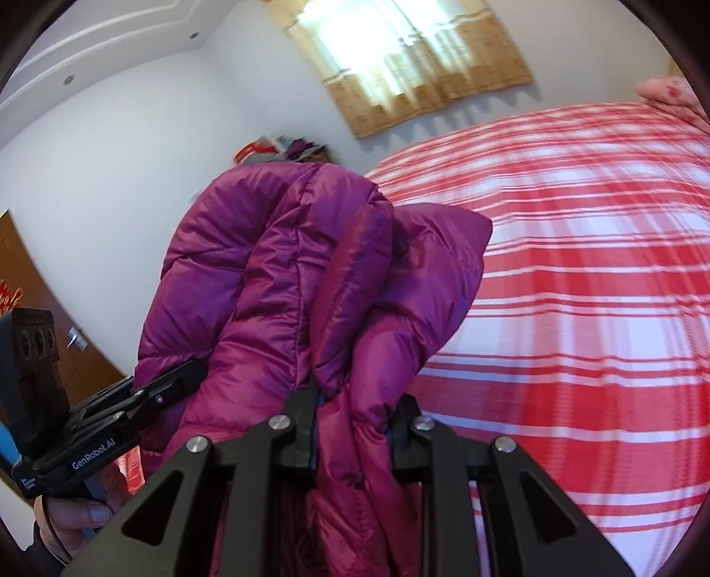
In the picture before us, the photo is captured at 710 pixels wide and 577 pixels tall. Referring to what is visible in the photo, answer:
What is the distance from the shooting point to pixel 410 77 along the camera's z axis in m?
1.402

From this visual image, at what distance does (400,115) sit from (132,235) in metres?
2.150

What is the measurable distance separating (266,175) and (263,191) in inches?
0.52

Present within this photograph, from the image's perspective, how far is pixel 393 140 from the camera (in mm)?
1901

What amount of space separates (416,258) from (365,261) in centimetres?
2.8

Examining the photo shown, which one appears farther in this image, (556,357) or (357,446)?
(556,357)

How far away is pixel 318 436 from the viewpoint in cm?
8.4

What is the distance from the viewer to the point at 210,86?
182.1 centimetres

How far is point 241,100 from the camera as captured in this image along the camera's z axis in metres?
2.094

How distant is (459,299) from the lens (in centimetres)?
11.8

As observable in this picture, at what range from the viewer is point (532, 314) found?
0.671 ft

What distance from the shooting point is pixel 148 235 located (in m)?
1.541

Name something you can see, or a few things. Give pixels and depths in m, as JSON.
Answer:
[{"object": "jacket", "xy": [275, 284], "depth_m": 0.141}]

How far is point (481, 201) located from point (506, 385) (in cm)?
35.0

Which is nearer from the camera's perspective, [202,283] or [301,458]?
[301,458]

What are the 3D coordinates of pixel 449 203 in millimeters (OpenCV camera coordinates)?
(192, -181, 449)

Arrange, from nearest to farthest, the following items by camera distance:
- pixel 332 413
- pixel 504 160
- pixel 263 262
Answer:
1. pixel 332 413
2. pixel 263 262
3. pixel 504 160

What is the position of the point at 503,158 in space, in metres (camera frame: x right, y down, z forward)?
(0.368, -0.333, 0.488)
